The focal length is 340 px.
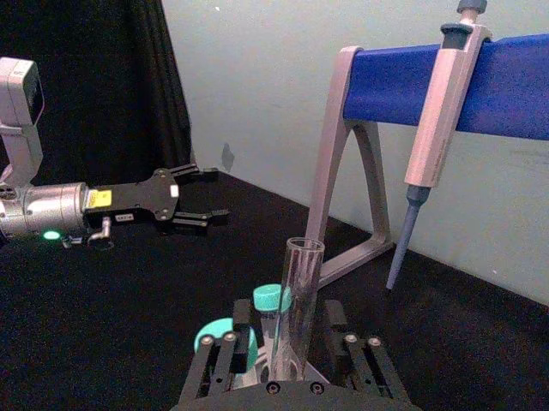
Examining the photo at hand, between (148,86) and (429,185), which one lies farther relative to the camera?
(148,86)

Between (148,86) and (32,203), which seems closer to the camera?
(32,203)

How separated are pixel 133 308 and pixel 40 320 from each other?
10.5 centimetres

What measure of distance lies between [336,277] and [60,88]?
0.80m

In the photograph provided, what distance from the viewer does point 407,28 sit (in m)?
0.40

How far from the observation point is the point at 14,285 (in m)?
0.46

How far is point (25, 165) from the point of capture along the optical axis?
0.997 feet

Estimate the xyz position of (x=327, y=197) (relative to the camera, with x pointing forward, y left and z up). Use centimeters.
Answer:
(37.9, -6.1, 0.9)

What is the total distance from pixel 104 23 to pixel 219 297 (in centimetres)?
79.1

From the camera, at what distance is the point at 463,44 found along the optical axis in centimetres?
23.5

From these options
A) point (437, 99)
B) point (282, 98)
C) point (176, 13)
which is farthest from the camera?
point (176, 13)

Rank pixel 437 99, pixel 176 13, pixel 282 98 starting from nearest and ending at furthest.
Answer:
pixel 437 99
pixel 282 98
pixel 176 13

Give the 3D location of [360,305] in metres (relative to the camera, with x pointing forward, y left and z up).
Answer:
(0.387, -0.101, -0.114)

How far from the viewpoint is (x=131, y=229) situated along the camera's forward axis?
59.9 centimetres

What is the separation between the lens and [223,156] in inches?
34.69

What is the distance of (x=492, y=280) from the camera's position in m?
0.41

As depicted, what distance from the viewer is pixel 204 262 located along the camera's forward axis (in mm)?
487

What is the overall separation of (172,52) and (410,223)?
2.807ft

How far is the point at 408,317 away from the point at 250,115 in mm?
519

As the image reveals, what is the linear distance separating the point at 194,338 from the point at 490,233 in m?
0.36

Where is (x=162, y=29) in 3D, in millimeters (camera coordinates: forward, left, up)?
(886, 291, 467)

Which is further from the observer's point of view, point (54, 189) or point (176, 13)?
point (176, 13)

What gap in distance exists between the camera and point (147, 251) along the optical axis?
526 mm
